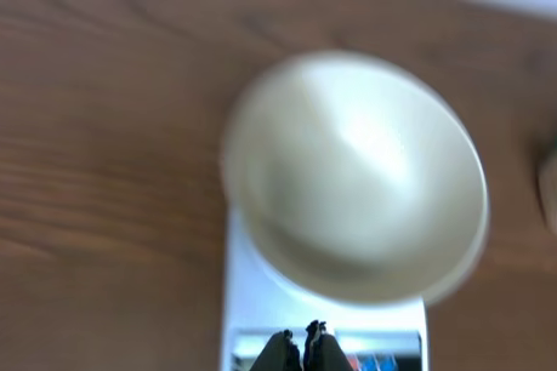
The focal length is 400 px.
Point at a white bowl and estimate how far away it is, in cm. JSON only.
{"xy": [354, 180], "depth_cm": 30.7}
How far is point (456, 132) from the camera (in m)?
0.269
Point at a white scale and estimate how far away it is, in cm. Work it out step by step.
Position in the image: (381, 335)
Edges: (225, 311), (426, 326)
Apparent size = sqrt((426 - 225)^2 + (326 - 311)^2) = 202 px
True size: about 15.2 cm
Distance from the camera = focal length * true size / apparent size = 400 * 15.2 / 202 = 30.1 cm
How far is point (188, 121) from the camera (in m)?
0.338
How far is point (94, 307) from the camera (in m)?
0.273
